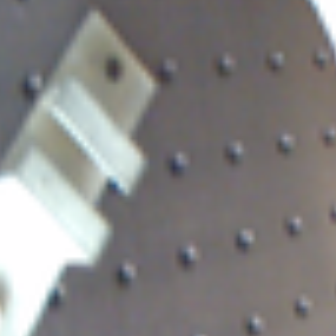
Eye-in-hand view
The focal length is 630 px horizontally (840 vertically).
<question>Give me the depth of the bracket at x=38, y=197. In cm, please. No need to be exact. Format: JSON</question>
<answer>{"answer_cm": 17}</answer>
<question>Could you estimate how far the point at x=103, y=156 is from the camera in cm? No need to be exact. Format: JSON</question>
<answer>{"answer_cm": 18}</answer>
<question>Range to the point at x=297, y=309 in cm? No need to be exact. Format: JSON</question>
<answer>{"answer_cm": 26}</answer>
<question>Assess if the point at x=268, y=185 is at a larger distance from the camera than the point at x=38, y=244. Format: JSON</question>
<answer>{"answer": true}</answer>
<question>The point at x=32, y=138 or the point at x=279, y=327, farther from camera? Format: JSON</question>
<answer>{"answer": "point at x=279, y=327"}</answer>
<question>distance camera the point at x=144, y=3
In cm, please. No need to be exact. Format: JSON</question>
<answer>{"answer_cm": 22}</answer>
